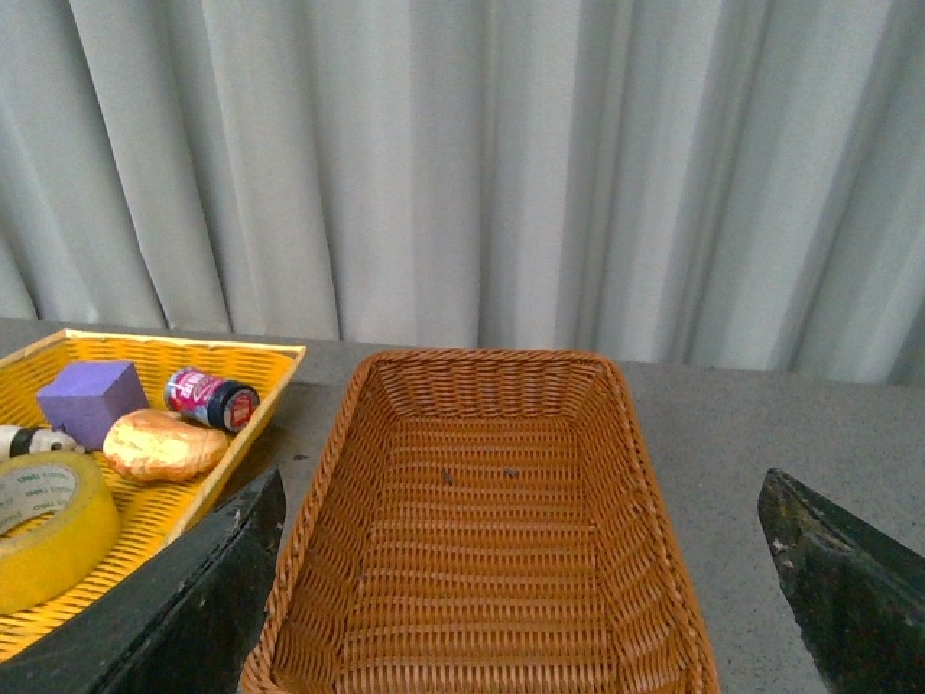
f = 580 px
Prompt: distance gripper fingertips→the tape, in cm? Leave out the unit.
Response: 40.3

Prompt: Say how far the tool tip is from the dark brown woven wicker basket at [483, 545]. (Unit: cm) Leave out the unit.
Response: 33.3

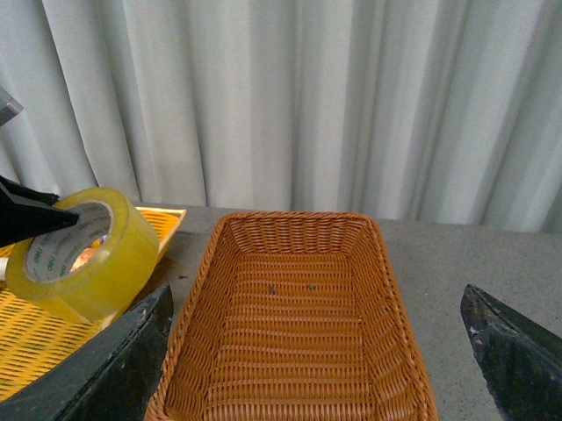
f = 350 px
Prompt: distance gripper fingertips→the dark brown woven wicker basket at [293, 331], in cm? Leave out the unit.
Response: 33.1

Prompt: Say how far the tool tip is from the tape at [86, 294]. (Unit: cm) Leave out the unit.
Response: 21.1

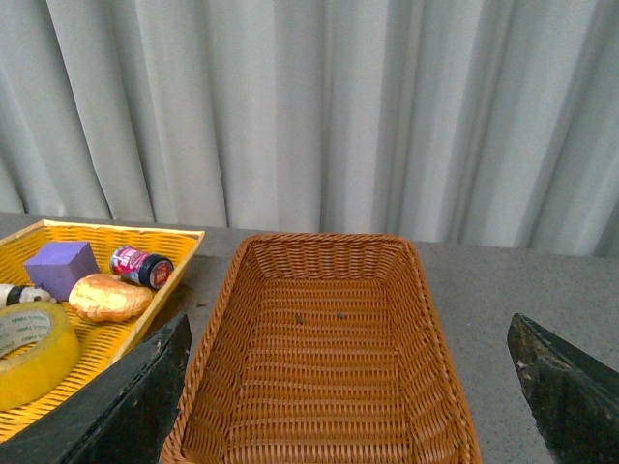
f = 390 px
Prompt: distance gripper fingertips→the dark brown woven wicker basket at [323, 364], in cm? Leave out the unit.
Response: 33.2

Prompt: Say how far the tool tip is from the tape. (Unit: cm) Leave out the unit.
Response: 40.3

